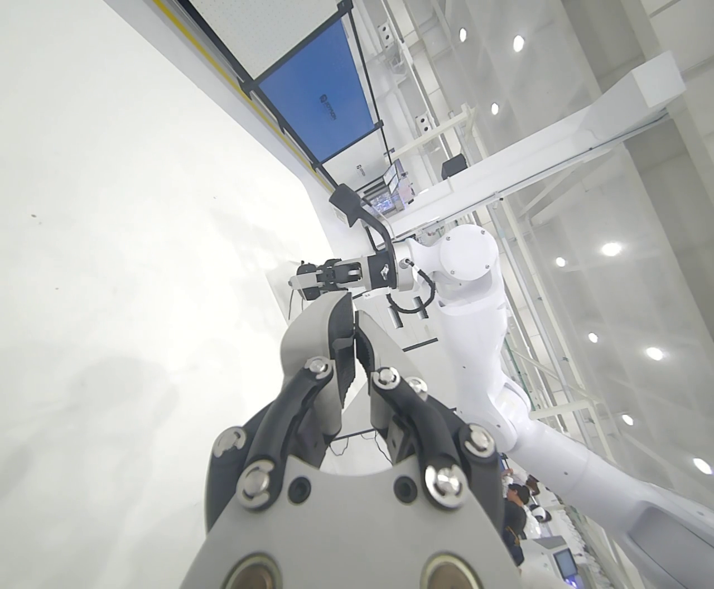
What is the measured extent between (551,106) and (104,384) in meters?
4.477

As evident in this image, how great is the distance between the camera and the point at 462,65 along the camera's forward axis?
13.236 ft

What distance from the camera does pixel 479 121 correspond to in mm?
4173

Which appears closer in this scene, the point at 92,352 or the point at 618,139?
the point at 92,352

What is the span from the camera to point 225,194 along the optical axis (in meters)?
0.362

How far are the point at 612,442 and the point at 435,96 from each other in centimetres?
636.4

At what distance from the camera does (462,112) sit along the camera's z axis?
12.840ft

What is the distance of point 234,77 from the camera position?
1798 millimetres

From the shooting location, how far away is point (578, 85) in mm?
2510

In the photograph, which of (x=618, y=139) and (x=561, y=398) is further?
(x=561, y=398)

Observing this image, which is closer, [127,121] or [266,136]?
[127,121]

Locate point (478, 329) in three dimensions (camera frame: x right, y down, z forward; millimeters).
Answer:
(180, 25, 357)

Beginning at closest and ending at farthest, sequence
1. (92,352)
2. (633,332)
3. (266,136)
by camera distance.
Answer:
(92,352) < (266,136) < (633,332)

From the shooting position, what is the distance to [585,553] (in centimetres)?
325.4

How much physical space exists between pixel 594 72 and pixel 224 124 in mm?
3920

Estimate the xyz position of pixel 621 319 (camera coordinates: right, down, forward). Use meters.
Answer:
(3.442, 0.092, 3.138)

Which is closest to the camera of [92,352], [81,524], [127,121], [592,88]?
[81,524]

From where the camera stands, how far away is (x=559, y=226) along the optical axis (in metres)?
3.669

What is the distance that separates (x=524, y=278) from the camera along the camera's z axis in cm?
456.0

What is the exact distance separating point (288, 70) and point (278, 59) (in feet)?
0.349

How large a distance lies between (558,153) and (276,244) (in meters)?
3.521

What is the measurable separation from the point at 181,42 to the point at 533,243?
16.584 feet

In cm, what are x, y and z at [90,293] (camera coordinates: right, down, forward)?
(-18.2, -1.3, 17.2)
